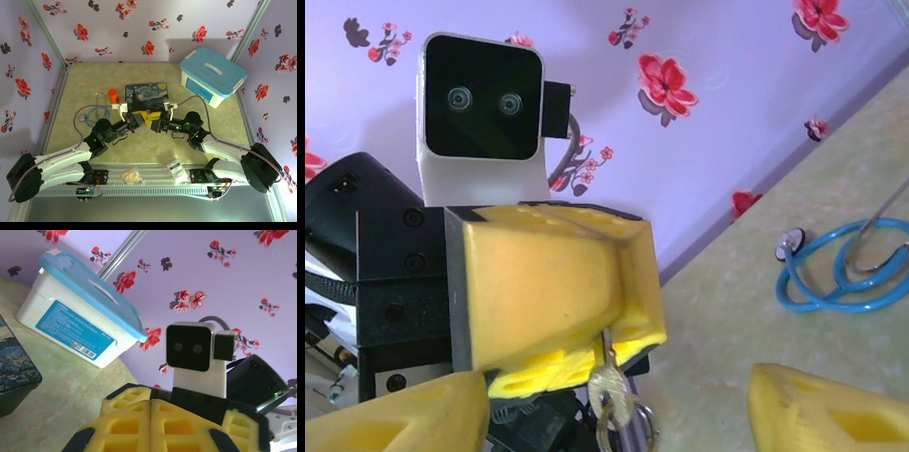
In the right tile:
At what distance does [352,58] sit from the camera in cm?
62.5

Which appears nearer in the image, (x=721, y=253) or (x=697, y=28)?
(x=721, y=253)

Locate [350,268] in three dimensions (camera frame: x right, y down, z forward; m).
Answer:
(-0.120, 0.020, 0.198)

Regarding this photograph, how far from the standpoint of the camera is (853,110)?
72.4 centimetres

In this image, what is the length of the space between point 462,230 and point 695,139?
2.143 ft

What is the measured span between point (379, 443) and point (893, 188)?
0.529m

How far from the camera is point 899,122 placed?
54.1 centimetres

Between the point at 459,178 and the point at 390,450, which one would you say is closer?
the point at 390,450

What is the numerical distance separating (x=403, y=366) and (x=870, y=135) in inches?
24.54

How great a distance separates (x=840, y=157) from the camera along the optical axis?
1.904 feet

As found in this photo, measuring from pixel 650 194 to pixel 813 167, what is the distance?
0.831ft

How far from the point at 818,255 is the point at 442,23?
60.6cm

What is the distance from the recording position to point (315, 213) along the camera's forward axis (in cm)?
19.1

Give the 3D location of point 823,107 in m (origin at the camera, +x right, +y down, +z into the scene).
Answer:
(0.369, -0.204, 0.717)

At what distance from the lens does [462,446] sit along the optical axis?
0.262 feet

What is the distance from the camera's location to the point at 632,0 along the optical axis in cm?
64.7

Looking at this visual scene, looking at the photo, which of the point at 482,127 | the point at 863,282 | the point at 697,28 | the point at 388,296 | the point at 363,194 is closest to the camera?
the point at 388,296

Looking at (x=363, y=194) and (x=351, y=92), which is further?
(x=351, y=92)

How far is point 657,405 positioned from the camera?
1.570ft

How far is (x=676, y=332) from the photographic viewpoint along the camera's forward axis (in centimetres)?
55.8

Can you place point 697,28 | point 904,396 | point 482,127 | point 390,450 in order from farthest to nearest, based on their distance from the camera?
point 697,28, point 904,396, point 482,127, point 390,450

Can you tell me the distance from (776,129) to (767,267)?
307 millimetres

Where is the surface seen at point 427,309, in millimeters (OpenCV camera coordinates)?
(-59, 28, 140)
